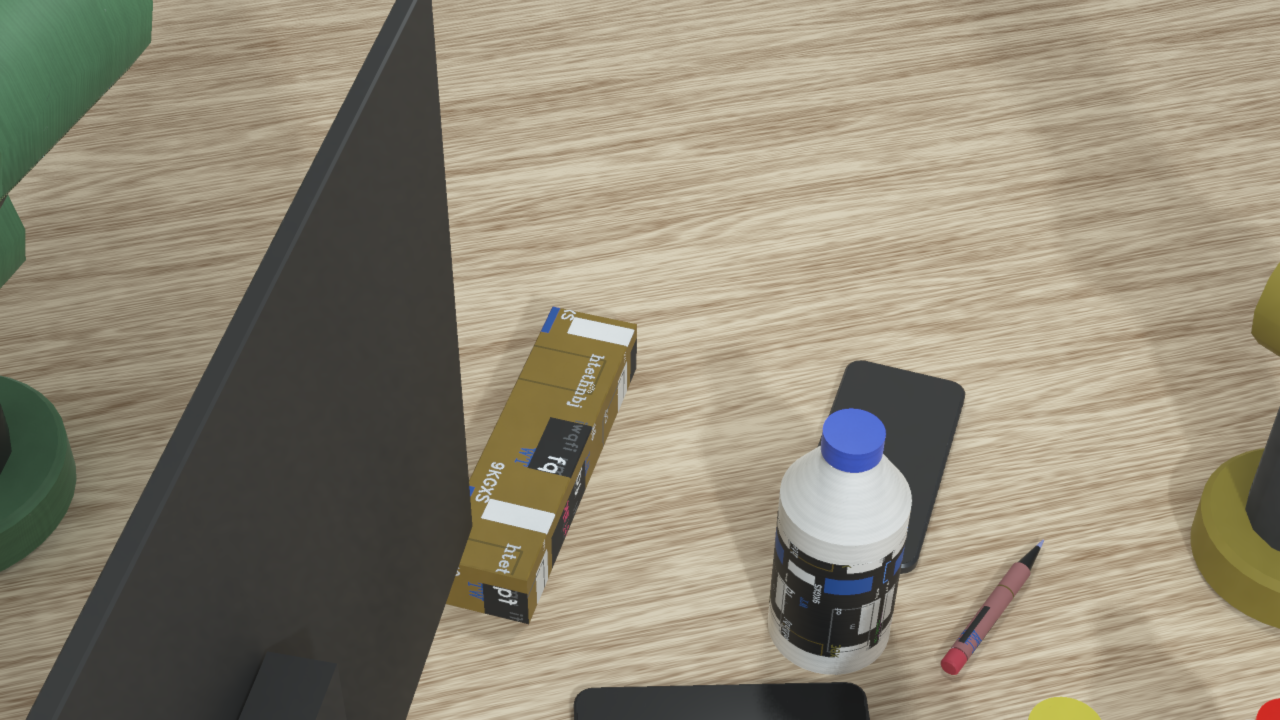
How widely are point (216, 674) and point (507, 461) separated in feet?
1.446

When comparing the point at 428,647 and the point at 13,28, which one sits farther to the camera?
the point at 428,647

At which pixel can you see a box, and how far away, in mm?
[542, 460], 1043 mm

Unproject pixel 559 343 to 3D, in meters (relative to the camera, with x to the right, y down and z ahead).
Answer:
(-0.047, -0.010, 1.108)

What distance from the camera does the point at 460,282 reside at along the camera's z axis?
1.201 metres

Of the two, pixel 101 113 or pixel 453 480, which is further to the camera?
pixel 101 113

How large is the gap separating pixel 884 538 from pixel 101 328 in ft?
1.717

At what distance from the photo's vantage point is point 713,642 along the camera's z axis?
39.50 inches

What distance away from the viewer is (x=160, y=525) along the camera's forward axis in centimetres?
54.1

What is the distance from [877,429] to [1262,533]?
248 mm

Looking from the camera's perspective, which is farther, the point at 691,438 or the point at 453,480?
the point at 691,438

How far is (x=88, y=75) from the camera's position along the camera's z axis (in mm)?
802

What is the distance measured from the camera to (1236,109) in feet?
4.392

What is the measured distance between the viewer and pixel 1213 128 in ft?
4.340

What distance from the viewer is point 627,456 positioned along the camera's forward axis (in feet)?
3.599

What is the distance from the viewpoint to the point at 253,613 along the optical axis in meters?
0.636

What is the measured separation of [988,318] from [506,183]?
33.1 centimetres

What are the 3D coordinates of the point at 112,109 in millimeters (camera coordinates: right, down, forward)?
(-367, -174, 1324)
